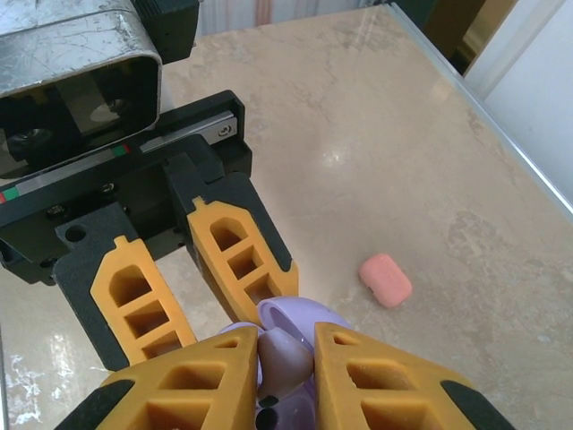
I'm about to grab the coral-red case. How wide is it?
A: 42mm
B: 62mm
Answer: B
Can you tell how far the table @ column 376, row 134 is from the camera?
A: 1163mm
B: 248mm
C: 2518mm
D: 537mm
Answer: D
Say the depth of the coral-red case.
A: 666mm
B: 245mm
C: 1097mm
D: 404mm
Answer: D
